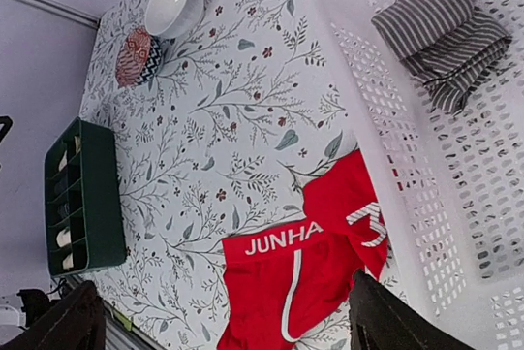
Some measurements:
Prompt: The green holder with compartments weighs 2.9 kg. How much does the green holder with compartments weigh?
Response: 2.9 kg

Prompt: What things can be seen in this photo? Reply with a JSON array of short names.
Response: ["red cloth with white lettering", "white perforated basket", "grey striped cloth", "dark green divided holder", "white bowl", "patterned cloth with leaves and flowers"]

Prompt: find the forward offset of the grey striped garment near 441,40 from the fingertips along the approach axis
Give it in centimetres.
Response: 19.7

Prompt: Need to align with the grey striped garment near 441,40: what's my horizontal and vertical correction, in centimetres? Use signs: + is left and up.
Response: (-20.1, 5.5)

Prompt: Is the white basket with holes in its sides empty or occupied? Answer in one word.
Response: Occupied

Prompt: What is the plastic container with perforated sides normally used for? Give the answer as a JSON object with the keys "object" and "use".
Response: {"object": "perforated plastic basket", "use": "holding or carrying laundry and other items"}

